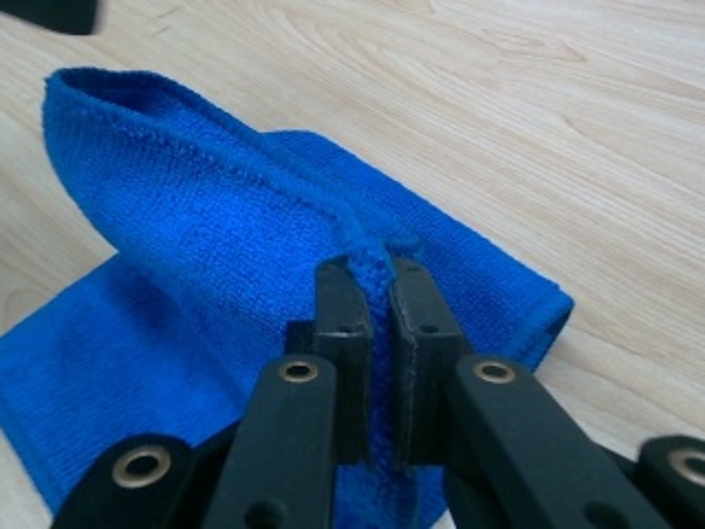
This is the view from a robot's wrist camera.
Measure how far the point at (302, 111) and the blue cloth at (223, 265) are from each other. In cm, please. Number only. 16.9
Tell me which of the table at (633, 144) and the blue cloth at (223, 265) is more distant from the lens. table
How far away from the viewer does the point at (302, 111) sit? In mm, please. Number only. 257
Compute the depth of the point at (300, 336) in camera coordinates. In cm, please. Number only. 8.7
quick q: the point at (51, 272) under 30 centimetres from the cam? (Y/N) Y
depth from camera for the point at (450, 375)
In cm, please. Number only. 7.3
